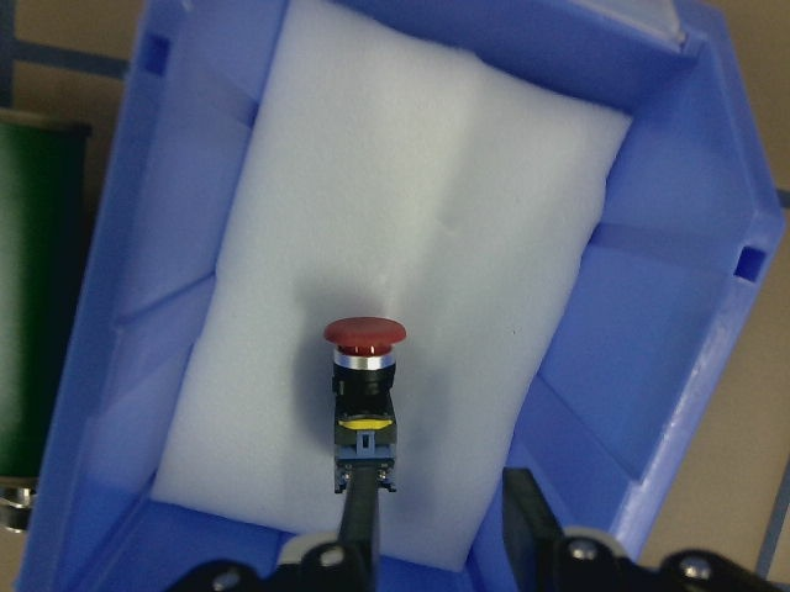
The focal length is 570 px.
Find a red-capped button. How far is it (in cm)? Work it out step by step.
Location: (358, 336)
Opposite edges: (324, 336), (405, 336)
Span in the image = 405 - 324 = 81 px
Physical span ≈ 3.9 cm
Depth = focal length × physical span / span in the image = 570 × 3.9 / 81 = 27.4 cm
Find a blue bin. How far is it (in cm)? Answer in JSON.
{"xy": [679, 253], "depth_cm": 22.9}
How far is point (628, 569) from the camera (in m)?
0.111
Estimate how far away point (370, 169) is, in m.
0.288
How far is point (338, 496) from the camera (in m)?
0.319
